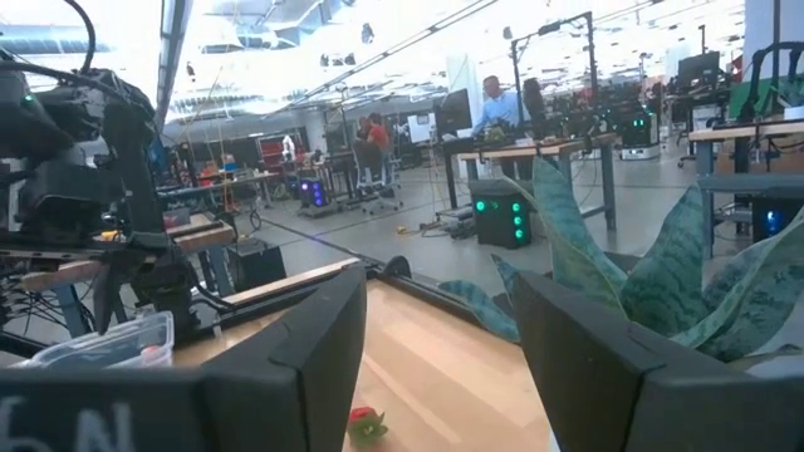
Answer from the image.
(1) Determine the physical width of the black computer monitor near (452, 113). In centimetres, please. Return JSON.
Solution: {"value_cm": 39.4}
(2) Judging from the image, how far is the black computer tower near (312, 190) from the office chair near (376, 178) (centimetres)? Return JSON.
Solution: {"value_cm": 85.0}
